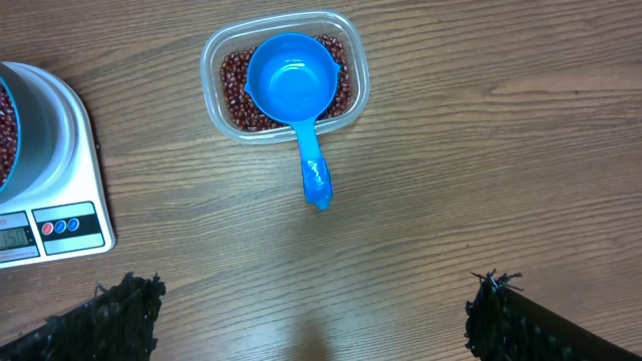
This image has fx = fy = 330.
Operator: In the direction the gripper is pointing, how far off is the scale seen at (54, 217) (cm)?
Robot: 23.7 centimetres
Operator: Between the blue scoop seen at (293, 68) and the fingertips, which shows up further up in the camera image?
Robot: The blue scoop seen at (293, 68)
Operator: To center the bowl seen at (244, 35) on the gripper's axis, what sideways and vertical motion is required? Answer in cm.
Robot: Left: 7.5 centimetres; up: 6.7 centimetres
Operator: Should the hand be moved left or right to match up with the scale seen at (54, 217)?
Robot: Left
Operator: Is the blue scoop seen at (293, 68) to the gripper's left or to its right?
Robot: Left
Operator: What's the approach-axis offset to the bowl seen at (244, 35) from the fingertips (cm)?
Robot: 27.6 centimetres
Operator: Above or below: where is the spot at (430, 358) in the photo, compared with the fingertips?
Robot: Below
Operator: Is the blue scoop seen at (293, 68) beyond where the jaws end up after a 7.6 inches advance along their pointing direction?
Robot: Yes
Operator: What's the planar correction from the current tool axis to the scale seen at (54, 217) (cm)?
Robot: Left: 29.8 centimetres; down: 11.8 centimetres
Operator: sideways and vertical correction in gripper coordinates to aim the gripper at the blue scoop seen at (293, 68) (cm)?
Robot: Left: 2.9 centimetres; up: 3.4 centimetres
